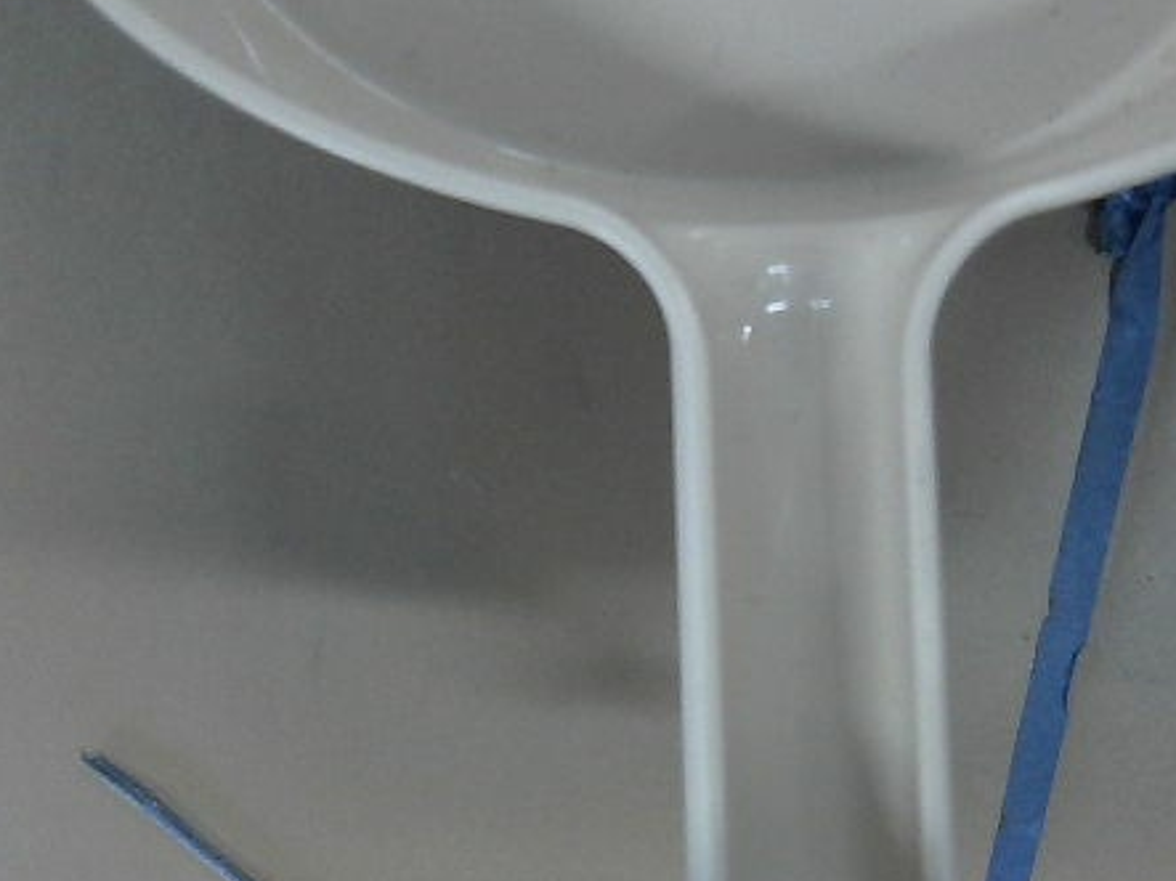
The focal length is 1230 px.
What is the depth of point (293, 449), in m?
0.238
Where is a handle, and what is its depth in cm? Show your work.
Location: (818, 778)
Edge pixels: (686, 710), (943, 705)
Size in pixels = √((943 − 686)² + (710 − 705)²) = 257 px
Actual size ≈ 3.1 cm
Depth = focal length × actual size / size in pixels = 1230 × 3.1 / 257 = 14.8 cm
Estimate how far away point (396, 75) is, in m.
0.177
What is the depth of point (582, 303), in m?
0.231
